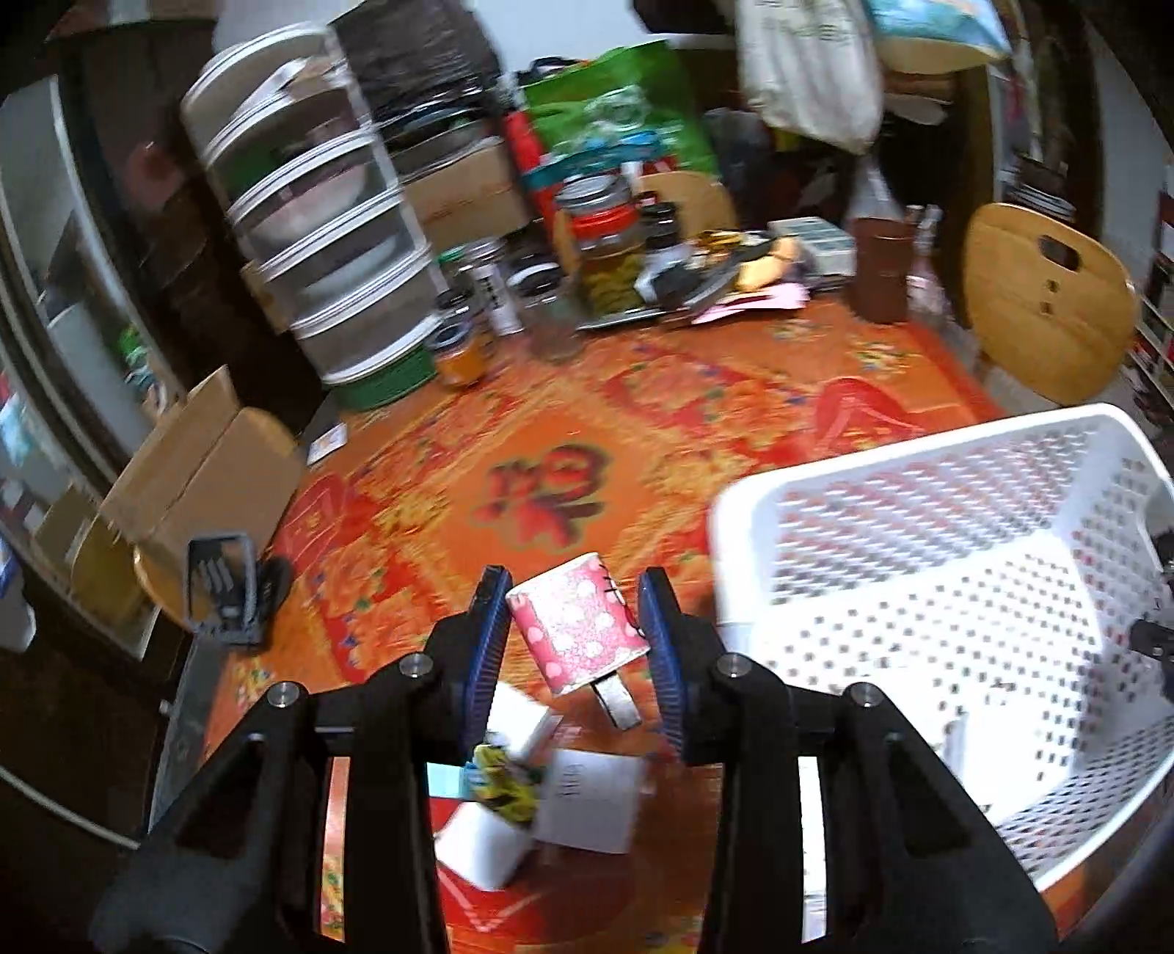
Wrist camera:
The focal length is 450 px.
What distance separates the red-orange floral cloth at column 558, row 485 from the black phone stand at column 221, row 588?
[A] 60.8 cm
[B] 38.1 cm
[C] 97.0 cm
[B] 38.1 cm
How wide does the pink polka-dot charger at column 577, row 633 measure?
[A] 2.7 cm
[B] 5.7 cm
[A] 2.7 cm
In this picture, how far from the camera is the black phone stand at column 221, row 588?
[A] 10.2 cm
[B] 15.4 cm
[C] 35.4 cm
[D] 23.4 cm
[C] 35.4 cm
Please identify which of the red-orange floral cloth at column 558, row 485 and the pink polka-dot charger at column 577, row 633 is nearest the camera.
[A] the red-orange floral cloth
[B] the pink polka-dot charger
[B] the pink polka-dot charger
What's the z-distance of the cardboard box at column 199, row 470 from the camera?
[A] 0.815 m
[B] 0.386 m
[B] 0.386 m
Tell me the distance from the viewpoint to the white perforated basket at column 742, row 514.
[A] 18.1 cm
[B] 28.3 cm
[A] 18.1 cm
